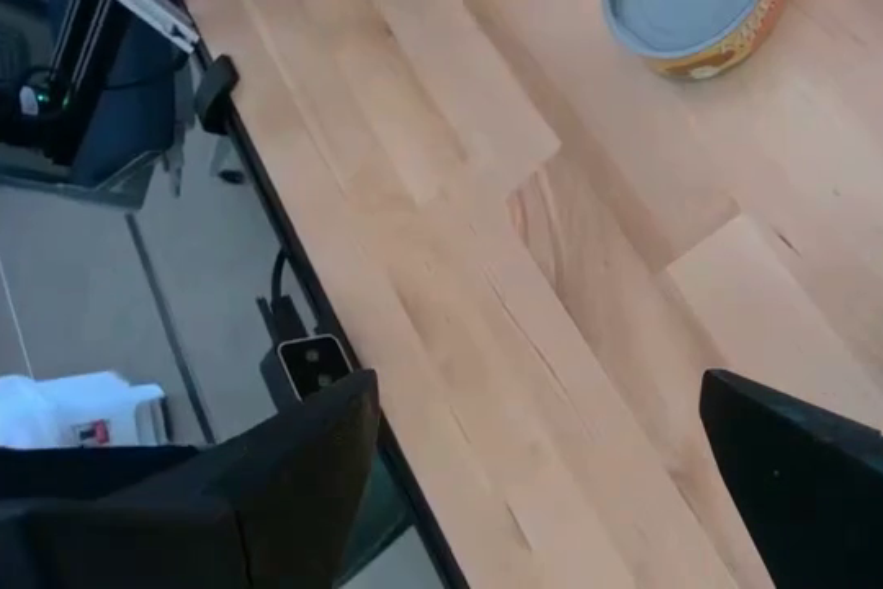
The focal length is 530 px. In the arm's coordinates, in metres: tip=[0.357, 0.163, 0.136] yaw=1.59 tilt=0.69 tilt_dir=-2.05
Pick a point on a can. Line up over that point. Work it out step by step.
Can: at (692, 38)
Where the gripper would land: (719, 329)
Gap right in the image ≈ -0.005 m
Gap up in the image ≈ 0.112 m
Image right, in the arm's axes = (cos(yaw), sin(yaw)) = (cos(1.59), sin(1.59)) = (-0.019, 1.000)
Image up, in the arm's axes = (-sin(yaw), cos(yaw)) = (-1.000, -0.019)
Move = gap right × image right + gap up × image up = -0.005 × (-0.019, 1.000) + 0.112 × (-1.000, -0.019) = (-0.112, -0.007) m
Goal = tip + move = (0.357, 0.163) + (-0.112, -0.007) = (0.245, 0.156) m
Length of the move = √((-0.112)² + (-0.007)²) = 0.112 m
Lined up already (within 0.02 m)? 0.112 ≥ 0.02, so no
